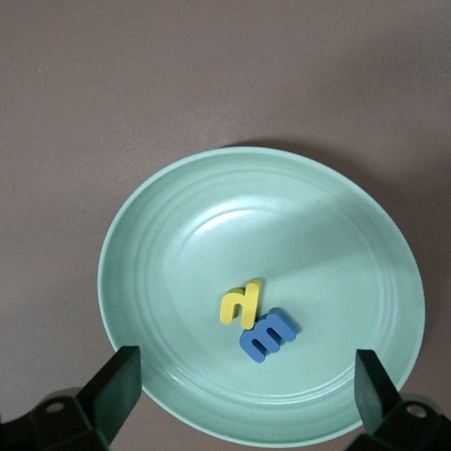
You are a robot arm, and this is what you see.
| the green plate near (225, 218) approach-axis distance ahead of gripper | 7.0 centimeters |
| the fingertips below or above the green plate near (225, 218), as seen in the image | Below |
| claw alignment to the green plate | Left 1.8 centimeters, then up 6.3 centimeters |
